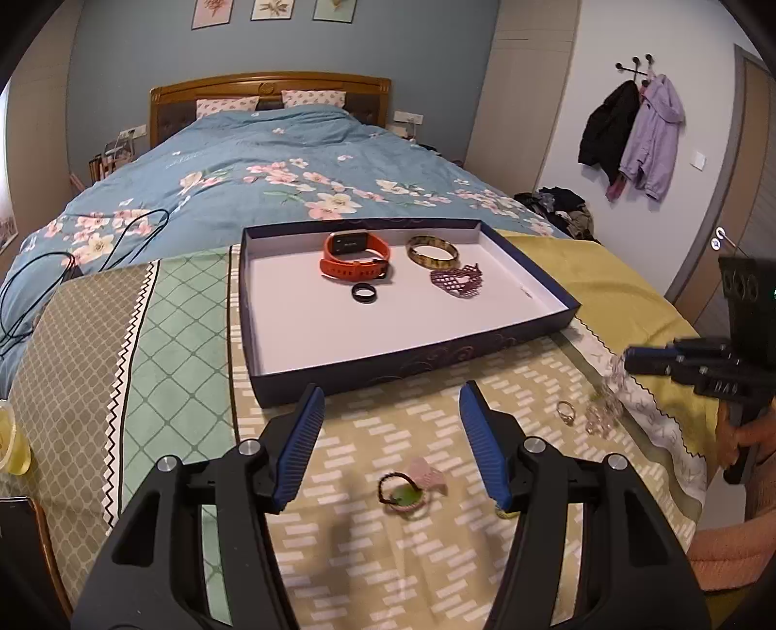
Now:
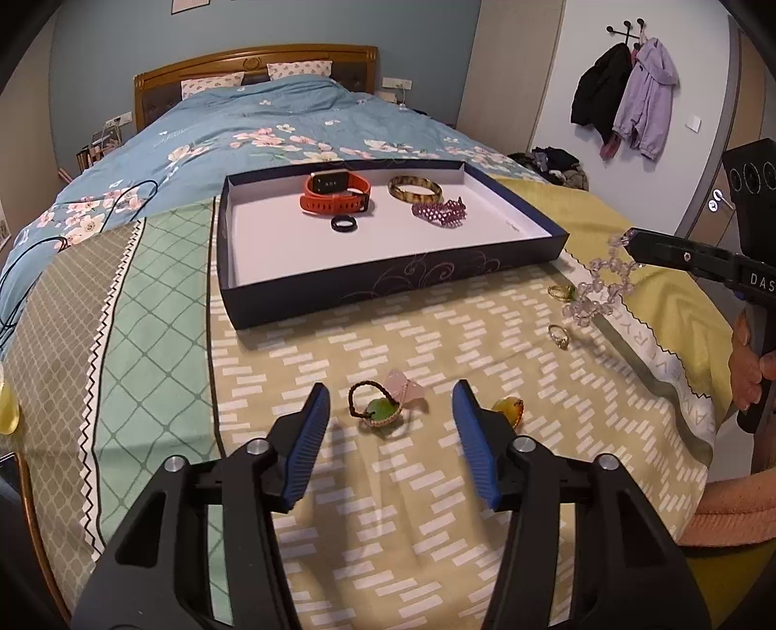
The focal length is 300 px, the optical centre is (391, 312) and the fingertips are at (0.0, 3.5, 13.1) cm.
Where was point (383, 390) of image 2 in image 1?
[407, 478]
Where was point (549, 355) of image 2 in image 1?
[556, 433]
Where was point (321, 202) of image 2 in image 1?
[342, 268]
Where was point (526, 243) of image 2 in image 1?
[541, 320]
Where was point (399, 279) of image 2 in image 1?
[422, 364]
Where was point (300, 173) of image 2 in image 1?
[320, 230]
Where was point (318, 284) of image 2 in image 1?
[346, 372]
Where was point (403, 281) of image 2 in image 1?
[425, 365]
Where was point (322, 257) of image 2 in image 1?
[344, 332]
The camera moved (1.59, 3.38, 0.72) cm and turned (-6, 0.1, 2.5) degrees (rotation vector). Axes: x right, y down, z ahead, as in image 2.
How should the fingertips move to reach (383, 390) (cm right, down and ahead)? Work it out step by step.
In image 1: (407, 478)
Lens distortion: too large to triangulate
Estimated depth ~ 14.5 cm
Right of the camera = (x - centre x) * depth / focal length = (383 - 391) * 14.5 / 300 = -0.4 cm
Down from the camera = (y - centre y) * depth / focal length = (390 - 312) * 14.5 / 300 = 3.8 cm
Offset = (right, down, depth) - fingertips = (-0.4, 3.8, 14.5) - (0.0, 3.5, 13.1) = (-0.4, 0.3, 1.4) cm
Between the fingers? maybe
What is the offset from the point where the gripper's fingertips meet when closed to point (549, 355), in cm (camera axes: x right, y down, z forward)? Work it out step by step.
In image 1: (556, 433)
Lens distortion: too large to triangulate
Estimated depth ~ 18.1 cm
Right of the camera ~ 10.7 cm
Down from the camera ~ 2.9 cm
Offset = (right, down, depth) - fingertips = (10.7, 2.9, 18.1) - (0.0, 3.5, 13.1) = (10.7, -0.6, 5.0) cm
Between the fingers? no
